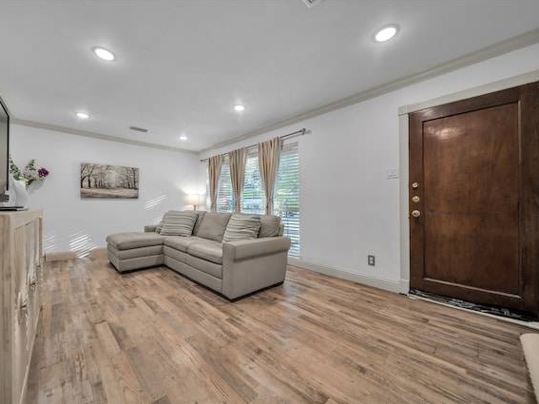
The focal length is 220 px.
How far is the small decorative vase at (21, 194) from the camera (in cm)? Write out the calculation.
Opposite edges: (19, 180), (22, 207)
True span ≈ 21.7 cm
Span in the image = sqrt((22 - 19)^2 + (207 - 180)^2) = 27 px
Depth = focal length * true span / span in the image = 220 * 21.7 / 27 = 176.8 cm
